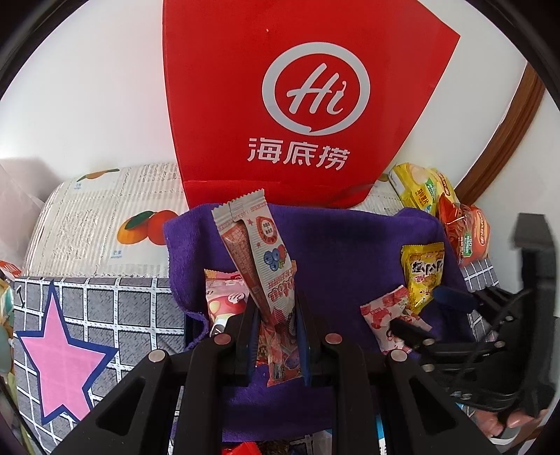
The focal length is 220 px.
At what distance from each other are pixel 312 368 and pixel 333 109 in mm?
172

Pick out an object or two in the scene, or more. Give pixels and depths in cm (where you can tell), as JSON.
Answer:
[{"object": "pink mushroom-print packet", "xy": [224, 298], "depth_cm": 14.5}, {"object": "pink star", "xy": [63, 354]}, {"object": "long red-and-white snack bar", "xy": [255, 252], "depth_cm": 8.9}, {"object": "orange-print box", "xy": [104, 224], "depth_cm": 20.7}, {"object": "tall red paper bag", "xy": [308, 104], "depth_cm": 13.9}, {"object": "purple cloth", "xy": [343, 245], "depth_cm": 23.7}]

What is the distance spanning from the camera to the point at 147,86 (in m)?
0.174

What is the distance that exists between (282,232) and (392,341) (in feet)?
0.534

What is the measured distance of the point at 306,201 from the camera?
24.1 cm

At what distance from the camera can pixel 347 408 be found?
0.045 metres

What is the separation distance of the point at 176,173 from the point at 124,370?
254mm

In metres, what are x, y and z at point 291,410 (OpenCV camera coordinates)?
(0.014, 0.145, 0.145)

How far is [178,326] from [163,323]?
0.015 meters

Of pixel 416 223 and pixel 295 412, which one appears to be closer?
pixel 295 412

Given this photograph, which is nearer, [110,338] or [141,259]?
[110,338]

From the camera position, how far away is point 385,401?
0.054 m

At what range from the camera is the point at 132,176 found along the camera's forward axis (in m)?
0.252

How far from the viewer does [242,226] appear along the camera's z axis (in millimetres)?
87

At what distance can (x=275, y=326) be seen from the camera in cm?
10.2

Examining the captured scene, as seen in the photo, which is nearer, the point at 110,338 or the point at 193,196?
the point at 110,338

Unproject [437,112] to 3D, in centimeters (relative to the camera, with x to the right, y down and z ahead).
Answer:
(29.5, -23.9, 25.3)

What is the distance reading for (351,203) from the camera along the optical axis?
264mm
